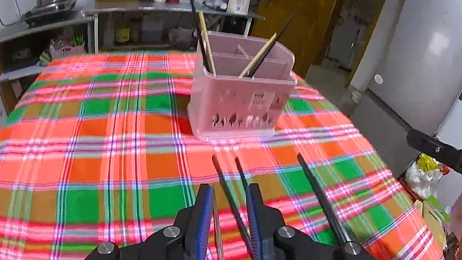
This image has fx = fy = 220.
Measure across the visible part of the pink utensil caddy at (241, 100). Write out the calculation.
Real size ≈ 17.2 cm
Opposite edges: (237, 136), (249, 36)
Size in pixels = √((249 − 237)² + (136 − 36)²) = 101 px
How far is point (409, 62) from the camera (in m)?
0.797
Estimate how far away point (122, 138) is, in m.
0.293
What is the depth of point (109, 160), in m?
0.257
